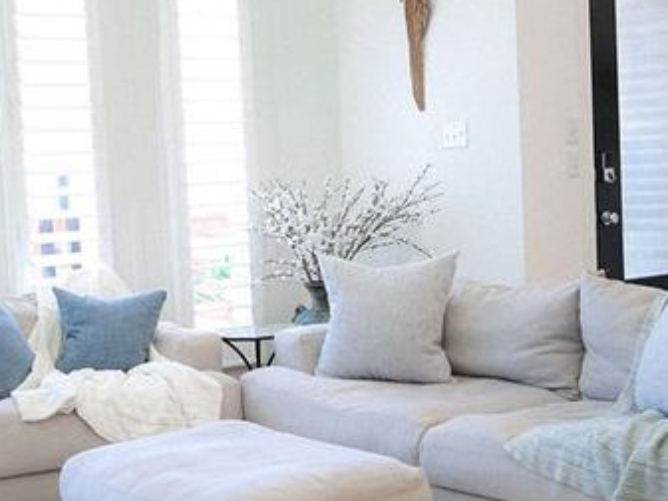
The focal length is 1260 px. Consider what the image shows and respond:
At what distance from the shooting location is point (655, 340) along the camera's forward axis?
12.0 ft

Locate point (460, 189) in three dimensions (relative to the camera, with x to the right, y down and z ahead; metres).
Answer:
(0.55, -0.27, 5.66)

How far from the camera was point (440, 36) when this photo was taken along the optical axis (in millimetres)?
5695

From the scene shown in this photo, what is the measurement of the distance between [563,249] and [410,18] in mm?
1243

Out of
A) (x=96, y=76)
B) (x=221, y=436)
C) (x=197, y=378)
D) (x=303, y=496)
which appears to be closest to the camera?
(x=303, y=496)

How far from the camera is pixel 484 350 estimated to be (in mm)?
4445

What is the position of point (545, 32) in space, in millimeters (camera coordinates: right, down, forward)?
(887, -916, 5433)

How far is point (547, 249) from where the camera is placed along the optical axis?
5.43 metres

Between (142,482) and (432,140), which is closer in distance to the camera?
(142,482)

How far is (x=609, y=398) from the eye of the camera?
409 cm

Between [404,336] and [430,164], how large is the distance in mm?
1521

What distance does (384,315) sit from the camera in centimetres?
451

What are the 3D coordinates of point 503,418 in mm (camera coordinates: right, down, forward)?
(498, 497, 3755)

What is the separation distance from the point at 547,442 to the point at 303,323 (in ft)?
7.01

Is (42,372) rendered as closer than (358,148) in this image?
Yes

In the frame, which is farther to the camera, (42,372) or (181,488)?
(42,372)

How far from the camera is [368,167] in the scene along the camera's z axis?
614 cm

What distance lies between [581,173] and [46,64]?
2.36m

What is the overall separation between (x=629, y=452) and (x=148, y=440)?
55.5 inches

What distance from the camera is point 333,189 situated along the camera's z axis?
6.07m

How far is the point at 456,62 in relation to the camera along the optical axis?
18.4 ft

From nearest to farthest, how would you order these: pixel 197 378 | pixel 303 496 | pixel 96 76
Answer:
pixel 303 496, pixel 197 378, pixel 96 76

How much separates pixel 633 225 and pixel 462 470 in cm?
249
